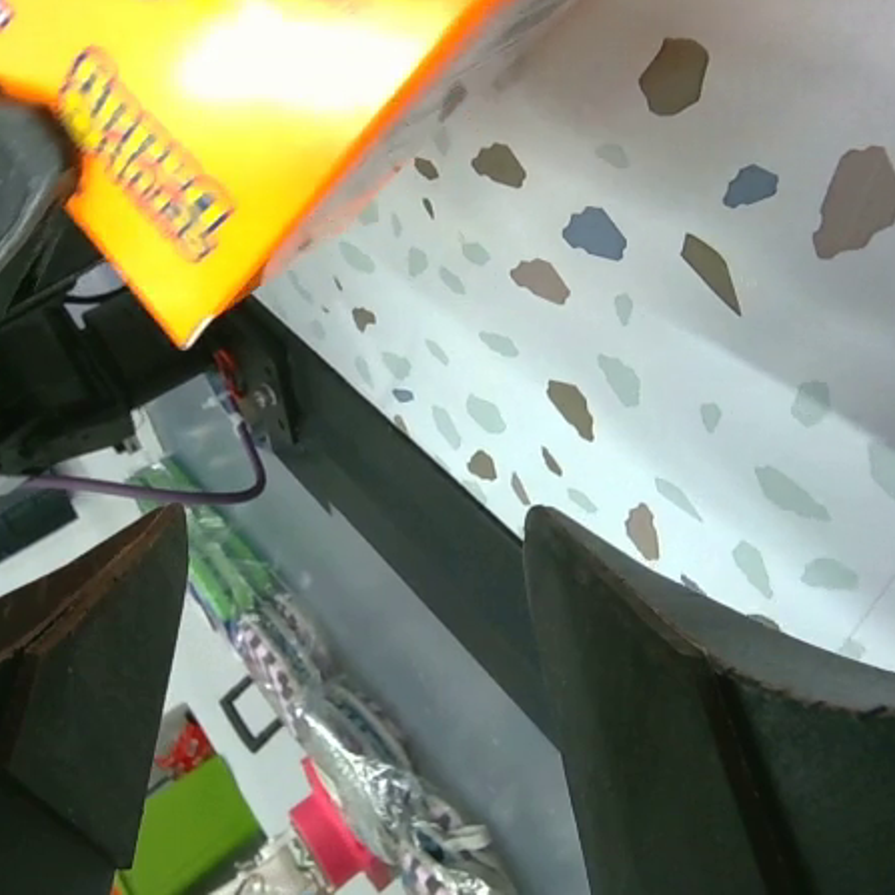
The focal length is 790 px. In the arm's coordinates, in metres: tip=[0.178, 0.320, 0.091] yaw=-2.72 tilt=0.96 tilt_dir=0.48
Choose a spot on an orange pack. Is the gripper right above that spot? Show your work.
Orange pack: at (241, 83)
Where the gripper would land: (658, 338)
Offset right in the image ≈ -0.042 m
Offset up in the image ≈ 0.066 m
Image right, in the arm's axes = (cos(yaw), sin(yaw)) = (cos(-2.72), sin(-2.72)) = (-0.912, -0.409)
Image up, in the arm's axes = (-sin(yaw), cos(yaw)) = (0.409, -0.912)
Move = offset right × image right + offset up × image up = -0.042 × (-0.912, -0.409) + 0.066 × (0.409, -0.912) = (0.065, -0.043) m
Goal = tip + move = (0.178, 0.320) + (0.065, -0.043) = (0.243, 0.277) m
Length of the move = √(0.065² + (-0.043)²) = 0.078 m
Lined up (within 0.02 m)? 0.078 ≥ 0.02, so no
